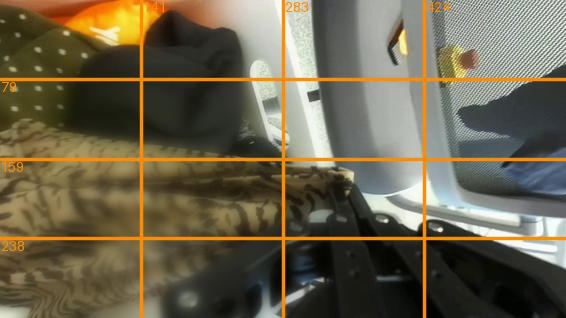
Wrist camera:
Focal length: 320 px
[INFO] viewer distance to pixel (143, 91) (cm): 26.5
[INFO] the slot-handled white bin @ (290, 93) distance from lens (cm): 33.0
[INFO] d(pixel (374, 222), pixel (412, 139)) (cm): 58.7
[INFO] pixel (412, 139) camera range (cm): 66.2
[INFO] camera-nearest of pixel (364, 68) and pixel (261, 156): pixel (261, 156)
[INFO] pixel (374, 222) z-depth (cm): 12.5
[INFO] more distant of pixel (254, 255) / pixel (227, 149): pixel (227, 149)
